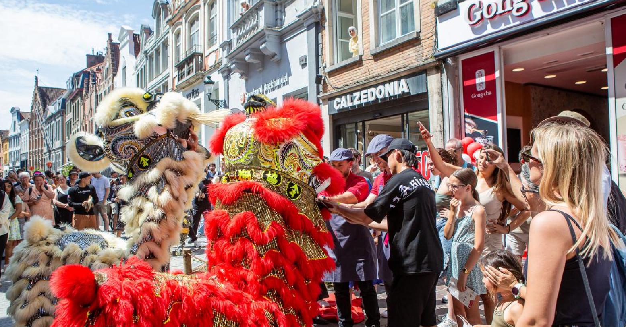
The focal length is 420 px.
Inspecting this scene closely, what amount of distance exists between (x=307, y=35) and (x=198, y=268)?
10616mm

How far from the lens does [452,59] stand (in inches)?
335

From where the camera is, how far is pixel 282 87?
13695mm

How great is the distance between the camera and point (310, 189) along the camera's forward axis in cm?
220

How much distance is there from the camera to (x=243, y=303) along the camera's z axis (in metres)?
1.67

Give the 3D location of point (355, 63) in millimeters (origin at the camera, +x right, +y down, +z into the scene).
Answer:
(1074, -2563, 10824)

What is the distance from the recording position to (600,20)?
21.2 ft

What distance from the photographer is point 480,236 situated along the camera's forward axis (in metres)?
3.28

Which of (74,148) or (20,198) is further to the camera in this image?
(20,198)

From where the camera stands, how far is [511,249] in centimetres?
428

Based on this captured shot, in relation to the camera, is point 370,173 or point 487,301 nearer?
point 487,301

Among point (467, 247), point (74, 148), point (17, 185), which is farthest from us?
point (17, 185)

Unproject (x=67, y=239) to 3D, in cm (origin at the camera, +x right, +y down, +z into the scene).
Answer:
(-134, 41, 231)

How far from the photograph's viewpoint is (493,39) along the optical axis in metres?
7.62

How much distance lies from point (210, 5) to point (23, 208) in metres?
13.4

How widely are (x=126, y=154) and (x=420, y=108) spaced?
7.70 m

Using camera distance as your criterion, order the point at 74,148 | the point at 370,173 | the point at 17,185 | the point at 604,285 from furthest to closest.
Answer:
the point at 17,185, the point at 370,173, the point at 74,148, the point at 604,285

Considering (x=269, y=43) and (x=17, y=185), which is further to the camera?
(x=269, y=43)

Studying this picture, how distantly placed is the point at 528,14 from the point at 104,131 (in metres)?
6.98

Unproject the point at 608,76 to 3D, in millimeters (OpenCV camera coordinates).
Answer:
(4520, -1326, 6490)

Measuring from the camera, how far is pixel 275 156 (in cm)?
208

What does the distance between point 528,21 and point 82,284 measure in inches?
304

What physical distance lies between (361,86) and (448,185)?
680cm
